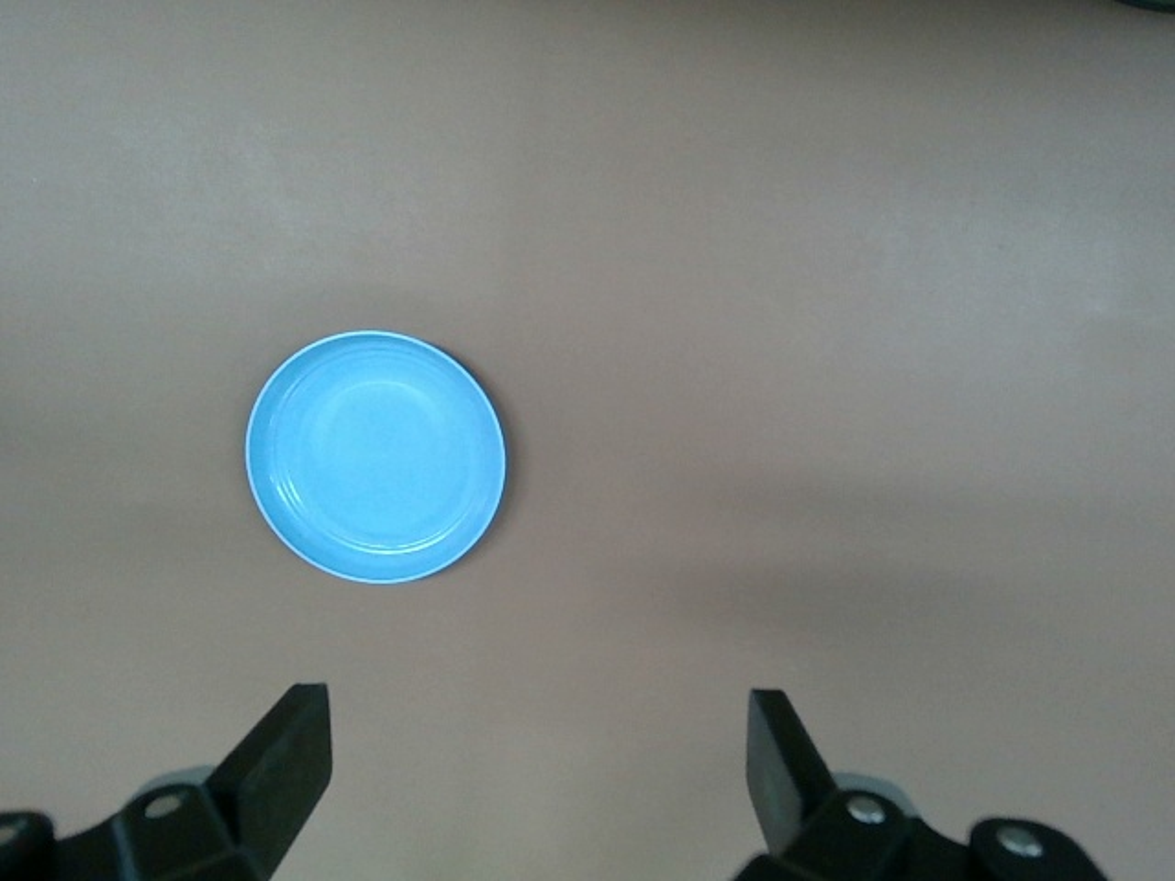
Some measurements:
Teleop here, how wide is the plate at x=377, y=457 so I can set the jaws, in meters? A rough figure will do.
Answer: 0.20 meters
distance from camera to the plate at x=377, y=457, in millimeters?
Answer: 565 millimeters
